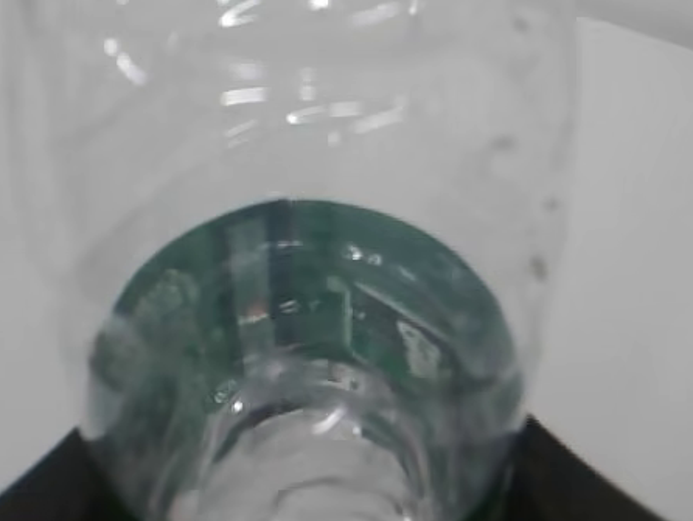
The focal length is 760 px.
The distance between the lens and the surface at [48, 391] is 25.1 cm.
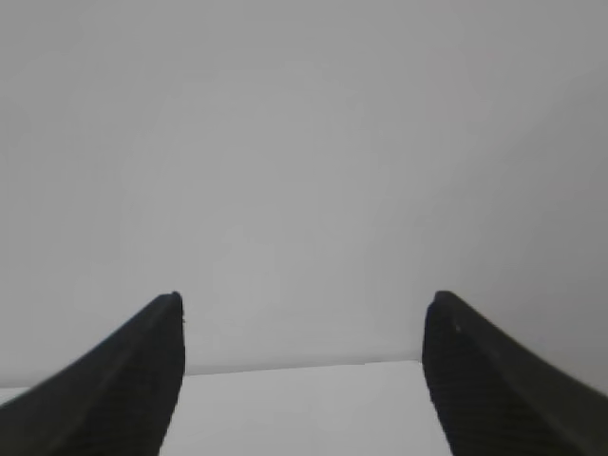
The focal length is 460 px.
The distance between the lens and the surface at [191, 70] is 58.5 cm.
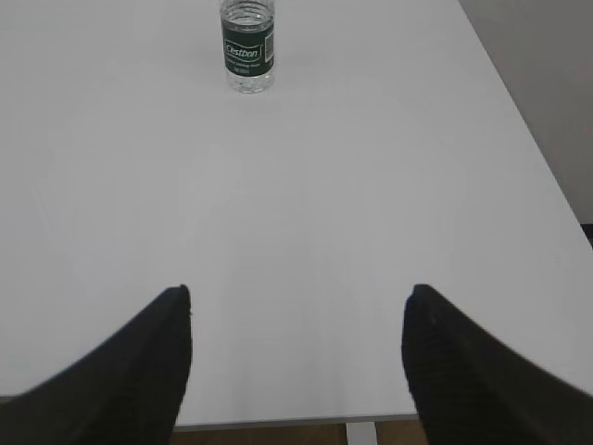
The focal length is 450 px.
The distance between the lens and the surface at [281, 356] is 33.9 cm.
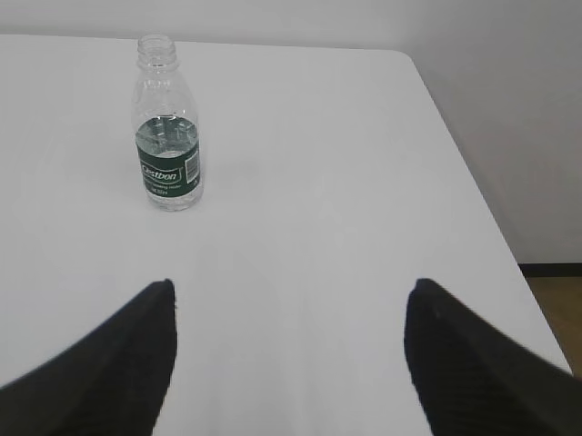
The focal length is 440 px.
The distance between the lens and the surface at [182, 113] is 38.9 cm.
